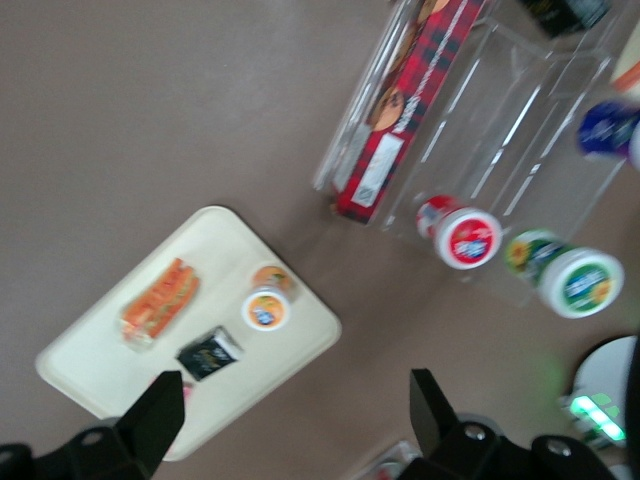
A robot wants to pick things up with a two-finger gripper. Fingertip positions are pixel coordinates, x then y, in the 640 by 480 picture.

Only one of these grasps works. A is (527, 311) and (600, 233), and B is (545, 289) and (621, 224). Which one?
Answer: A

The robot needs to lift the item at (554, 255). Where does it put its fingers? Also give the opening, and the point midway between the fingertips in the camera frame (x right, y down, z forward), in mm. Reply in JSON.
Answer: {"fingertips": [[533, 308], [592, 235]], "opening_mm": 79, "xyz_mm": [207, 28, 332]}

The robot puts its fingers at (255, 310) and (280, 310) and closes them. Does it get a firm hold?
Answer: No

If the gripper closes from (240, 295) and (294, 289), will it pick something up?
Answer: Yes

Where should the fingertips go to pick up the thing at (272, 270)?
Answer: [[238, 294], [297, 302]]

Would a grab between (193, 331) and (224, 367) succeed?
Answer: Yes

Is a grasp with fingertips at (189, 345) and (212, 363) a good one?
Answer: No

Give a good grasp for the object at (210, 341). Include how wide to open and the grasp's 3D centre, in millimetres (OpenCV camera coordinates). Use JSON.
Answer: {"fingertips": [[196, 325], [229, 368]], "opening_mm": 85, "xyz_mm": [-161, 155, 557]}

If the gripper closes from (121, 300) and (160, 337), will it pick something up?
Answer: Yes

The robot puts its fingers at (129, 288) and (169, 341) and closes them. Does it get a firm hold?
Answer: Yes

